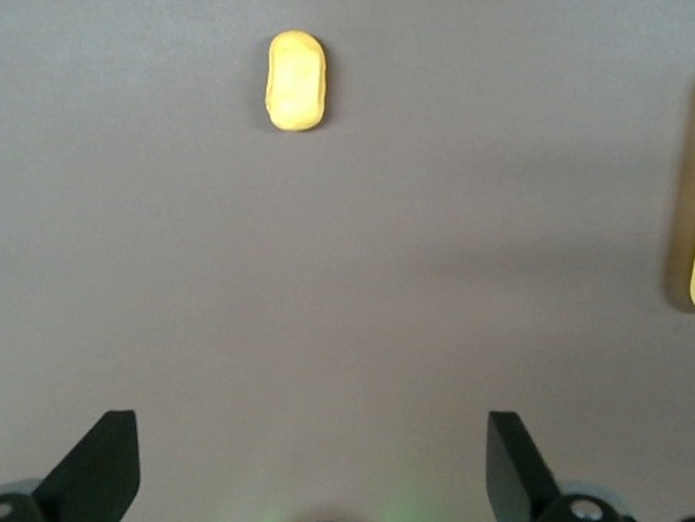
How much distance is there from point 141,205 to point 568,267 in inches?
17.88

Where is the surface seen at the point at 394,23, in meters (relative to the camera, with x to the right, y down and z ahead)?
(0.045, -0.230, 0.562)

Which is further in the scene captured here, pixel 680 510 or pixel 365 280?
pixel 680 510

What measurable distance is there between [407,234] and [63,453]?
0.486 m

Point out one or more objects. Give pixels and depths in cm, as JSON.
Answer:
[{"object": "potato", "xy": [296, 81], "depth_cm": 53.8}]

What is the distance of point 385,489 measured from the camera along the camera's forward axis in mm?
707

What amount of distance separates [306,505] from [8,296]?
419 mm

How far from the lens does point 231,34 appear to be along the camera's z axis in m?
0.572

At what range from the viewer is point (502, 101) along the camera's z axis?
576 millimetres

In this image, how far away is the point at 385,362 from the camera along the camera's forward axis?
66.1 centimetres

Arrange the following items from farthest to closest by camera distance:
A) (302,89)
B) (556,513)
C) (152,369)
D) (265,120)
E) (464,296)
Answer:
(152,369) → (464,296) → (265,120) → (302,89) → (556,513)

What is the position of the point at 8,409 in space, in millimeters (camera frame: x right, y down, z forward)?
(-399, 174, 705)

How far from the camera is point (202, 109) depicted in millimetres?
594

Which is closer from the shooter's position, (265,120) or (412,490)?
(265,120)

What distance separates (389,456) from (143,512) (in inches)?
12.18

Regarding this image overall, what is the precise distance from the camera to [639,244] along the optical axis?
60.8 centimetres

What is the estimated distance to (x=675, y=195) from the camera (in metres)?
0.593

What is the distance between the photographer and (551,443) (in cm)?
67.9
